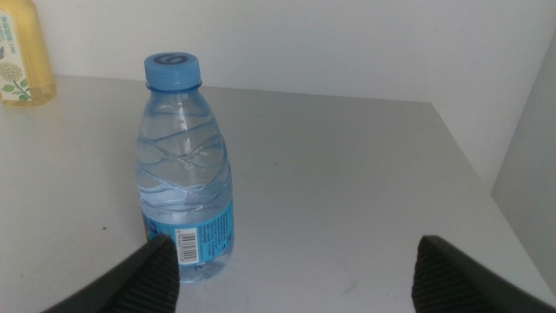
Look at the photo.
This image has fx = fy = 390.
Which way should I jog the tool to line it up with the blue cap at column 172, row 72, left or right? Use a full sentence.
With the gripper as reference, the blue cap at column 172, row 72 sits to the left.
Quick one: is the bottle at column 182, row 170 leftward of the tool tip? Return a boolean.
true
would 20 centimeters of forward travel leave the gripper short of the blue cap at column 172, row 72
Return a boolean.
false
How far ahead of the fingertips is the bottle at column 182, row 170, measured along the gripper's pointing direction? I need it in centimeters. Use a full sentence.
The gripper's remaining advance to be level with the bottle at column 182, row 170 is 12 centimeters.
